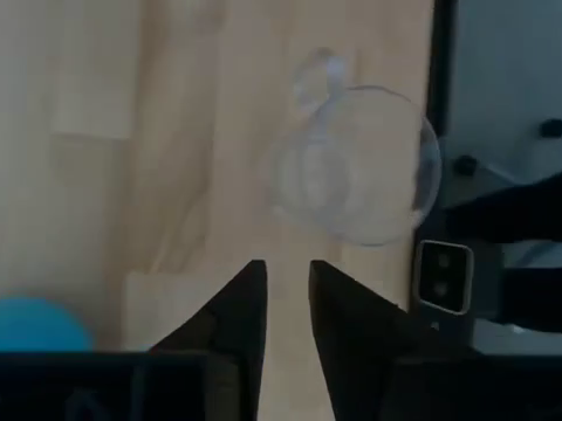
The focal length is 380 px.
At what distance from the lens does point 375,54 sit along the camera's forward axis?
0.276 m

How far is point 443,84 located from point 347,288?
25.9 centimetres

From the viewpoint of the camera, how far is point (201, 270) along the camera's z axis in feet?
0.786

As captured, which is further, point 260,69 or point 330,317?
point 260,69

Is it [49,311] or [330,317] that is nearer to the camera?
[330,317]

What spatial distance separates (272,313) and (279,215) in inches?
2.61

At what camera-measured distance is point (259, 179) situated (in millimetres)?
250

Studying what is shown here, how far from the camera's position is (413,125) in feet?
0.939

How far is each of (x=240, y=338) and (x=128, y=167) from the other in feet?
0.622

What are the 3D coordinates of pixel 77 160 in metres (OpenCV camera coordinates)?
(-0.120, -0.029, 0.215)

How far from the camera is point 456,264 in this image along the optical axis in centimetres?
24.3

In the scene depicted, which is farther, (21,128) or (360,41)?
(360,41)

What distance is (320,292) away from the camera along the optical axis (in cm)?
8.9

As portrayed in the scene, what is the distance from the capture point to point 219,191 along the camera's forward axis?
0.795 feet

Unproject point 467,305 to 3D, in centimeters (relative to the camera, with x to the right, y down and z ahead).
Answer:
(11.3, 5.8, 23.7)

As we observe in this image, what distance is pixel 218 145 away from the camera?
0.241 meters

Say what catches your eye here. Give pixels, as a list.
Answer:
- clear cup (356,167)

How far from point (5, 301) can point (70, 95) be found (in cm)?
12.3
